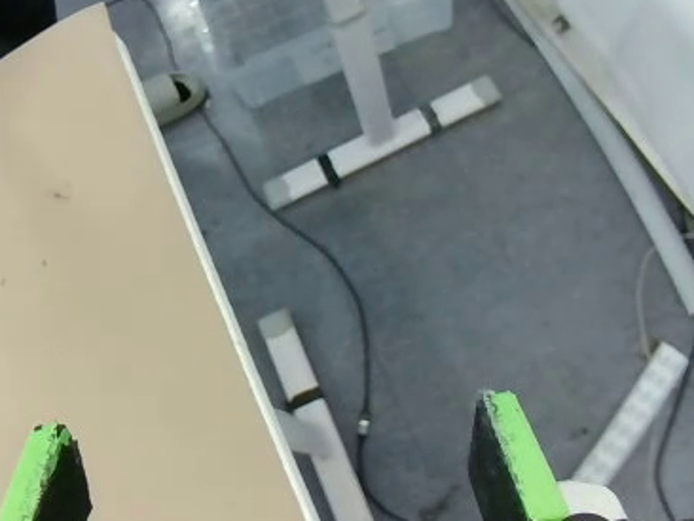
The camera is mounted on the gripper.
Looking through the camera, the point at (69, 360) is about 14.7 in away.
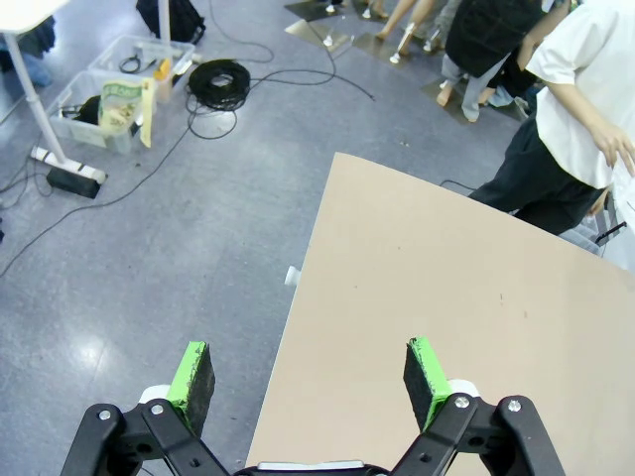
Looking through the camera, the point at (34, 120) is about 54.7 in away.
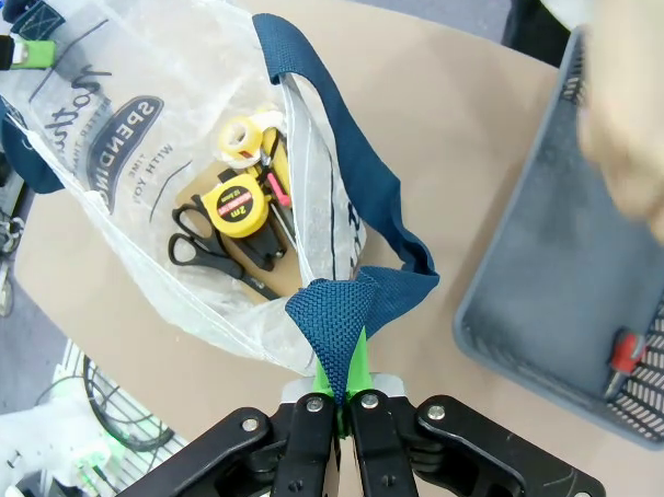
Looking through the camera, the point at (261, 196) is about 14.9 in away.
